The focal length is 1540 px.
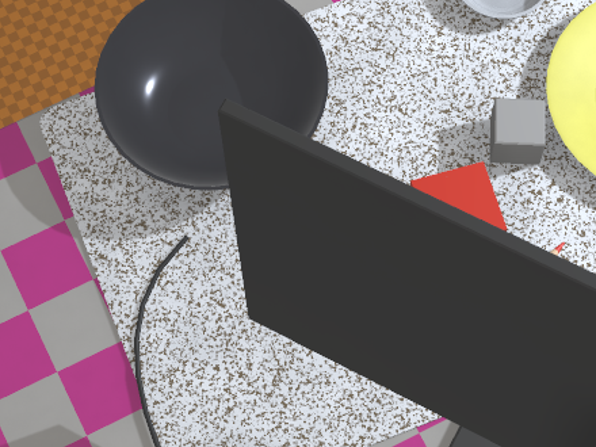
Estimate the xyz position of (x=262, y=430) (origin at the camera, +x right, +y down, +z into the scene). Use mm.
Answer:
(-26, 151, 1126)

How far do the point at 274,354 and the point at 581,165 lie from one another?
11.08 inches

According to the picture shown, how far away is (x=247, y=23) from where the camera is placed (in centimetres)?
122.1

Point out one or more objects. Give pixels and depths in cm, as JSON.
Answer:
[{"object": "block", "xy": [518, 130], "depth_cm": 116.8}, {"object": "bowl", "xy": [202, 65], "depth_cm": 123.1}]

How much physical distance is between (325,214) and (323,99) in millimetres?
376

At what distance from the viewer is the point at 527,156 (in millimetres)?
1185

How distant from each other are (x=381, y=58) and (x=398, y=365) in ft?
1.130

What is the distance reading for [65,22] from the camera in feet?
6.728

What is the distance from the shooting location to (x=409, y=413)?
3.704ft

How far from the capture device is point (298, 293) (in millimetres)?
943

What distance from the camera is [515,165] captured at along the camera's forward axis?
3.935 ft

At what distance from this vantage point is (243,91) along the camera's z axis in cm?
122.2

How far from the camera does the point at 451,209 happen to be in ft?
2.379

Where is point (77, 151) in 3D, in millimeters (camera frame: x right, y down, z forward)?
(-174, -57, 1210)
